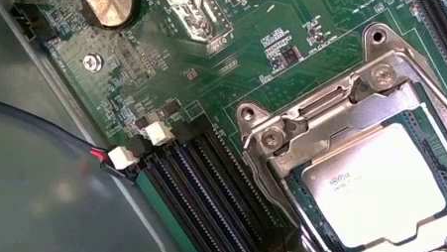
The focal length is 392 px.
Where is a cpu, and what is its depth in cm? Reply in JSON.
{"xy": [383, 185], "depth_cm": 14.5}
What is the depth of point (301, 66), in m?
0.148
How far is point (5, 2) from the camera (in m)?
0.163
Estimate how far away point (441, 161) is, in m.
0.141
